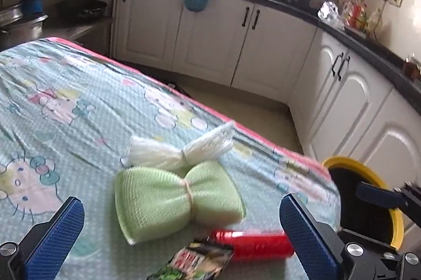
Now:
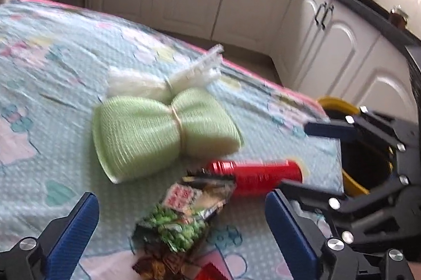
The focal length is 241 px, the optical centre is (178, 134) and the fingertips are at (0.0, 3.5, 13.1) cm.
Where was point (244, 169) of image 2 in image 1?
[243, 238]
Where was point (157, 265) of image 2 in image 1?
out of view
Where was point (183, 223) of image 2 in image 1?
out of view
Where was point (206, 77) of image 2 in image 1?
[219, 148]
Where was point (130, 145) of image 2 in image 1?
[147, 213]
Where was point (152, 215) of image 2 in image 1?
[160, 273]
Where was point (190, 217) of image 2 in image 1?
[192, 279]
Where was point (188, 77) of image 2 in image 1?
[202, 149]
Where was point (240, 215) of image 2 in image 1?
[236, 276]
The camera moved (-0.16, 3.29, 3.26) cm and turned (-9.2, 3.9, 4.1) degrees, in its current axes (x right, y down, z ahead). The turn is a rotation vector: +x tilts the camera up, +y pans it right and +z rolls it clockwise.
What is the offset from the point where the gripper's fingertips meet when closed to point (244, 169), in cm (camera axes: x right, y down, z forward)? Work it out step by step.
Match in image 1: (243, 238)
Lens distortion: too large to triangulate
Depth ≈ 19.3 cm
Right of the camera ≈ 5.4 cm
Down from the camera ≈ 2.9 cm
Offset = (right, down, depth) - fingertips = (5.4, 2.9, 19.3) - (0.0, 3.5, 13.1) = (5.4, -0.6, 6.2) cm
Between the fingers? no
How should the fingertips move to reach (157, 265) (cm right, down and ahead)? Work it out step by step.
Match in image 1: out of view, so can't triangulate
Depth ≈ 14.3 cm
Right of the camera ≈ -1.4 cm
Down from the camera ≈ 8.8 cm
Offset = (right, down, depth) - fingertips = (-1.4, 8.8, 14.3) - (0.0, 3.5, 13.1) = (-1.4, 5.3, 1.2) cm
Between the fingers? no
